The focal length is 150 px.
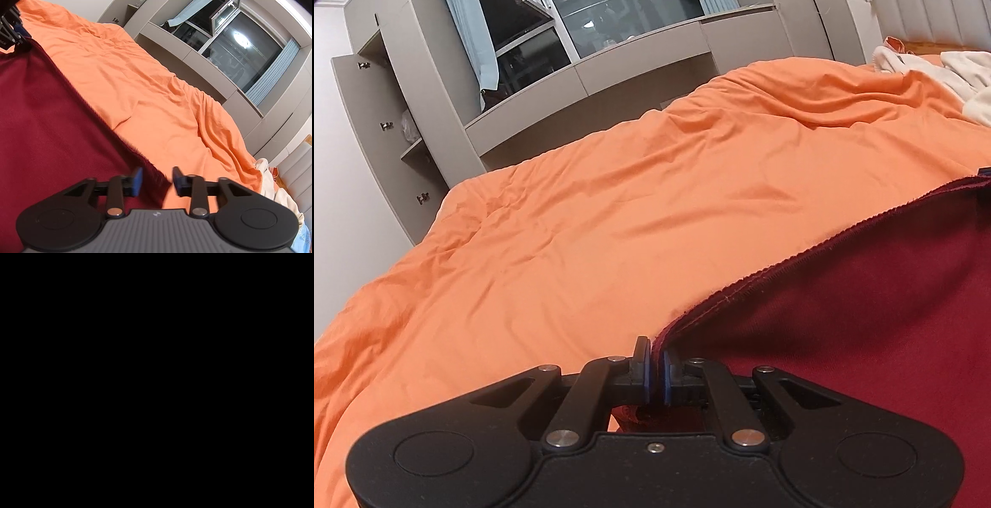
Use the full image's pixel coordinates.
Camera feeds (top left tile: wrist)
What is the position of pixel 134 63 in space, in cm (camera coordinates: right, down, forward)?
(-13.2, -41.8, 75.2)

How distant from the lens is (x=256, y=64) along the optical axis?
71.85 inches

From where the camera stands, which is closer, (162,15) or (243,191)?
(243,191)

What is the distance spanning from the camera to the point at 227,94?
142.8 centimetres

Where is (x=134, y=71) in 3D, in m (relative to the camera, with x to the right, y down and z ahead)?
(-0.119, -0.335, 0.697)

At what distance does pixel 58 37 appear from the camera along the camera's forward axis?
1.330 ft

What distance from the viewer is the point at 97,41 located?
0.71 metres

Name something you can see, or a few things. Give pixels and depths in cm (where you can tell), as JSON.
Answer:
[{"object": "orange bedcover", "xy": [156, 87], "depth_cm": 68.0}, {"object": "dark window", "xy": [239, 44]}]

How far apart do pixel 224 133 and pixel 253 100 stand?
156.7 cm

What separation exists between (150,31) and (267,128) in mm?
1839

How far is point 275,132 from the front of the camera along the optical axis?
1325mm

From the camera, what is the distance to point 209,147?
0.59 meters

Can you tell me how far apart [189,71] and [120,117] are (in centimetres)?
153.2

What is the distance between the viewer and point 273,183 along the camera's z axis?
578 millimetres

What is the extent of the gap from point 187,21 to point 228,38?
73.9cm

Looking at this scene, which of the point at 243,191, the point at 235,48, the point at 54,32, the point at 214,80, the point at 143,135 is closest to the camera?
the point at 243,191

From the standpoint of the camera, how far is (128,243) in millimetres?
39

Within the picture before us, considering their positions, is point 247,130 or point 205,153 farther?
point 247,130
